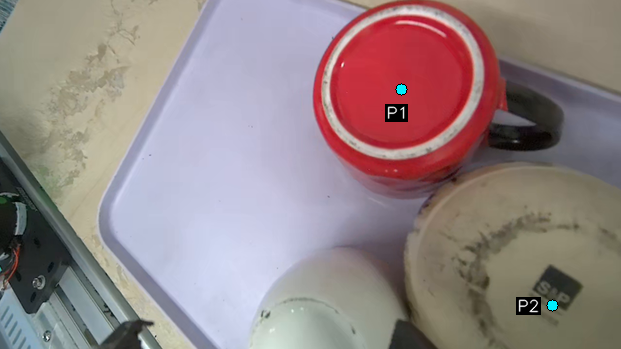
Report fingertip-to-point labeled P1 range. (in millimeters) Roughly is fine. 116 millimetres
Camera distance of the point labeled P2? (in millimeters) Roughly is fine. 112 millimetres
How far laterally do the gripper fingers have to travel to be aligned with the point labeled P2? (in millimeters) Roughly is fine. 99 millimetres right
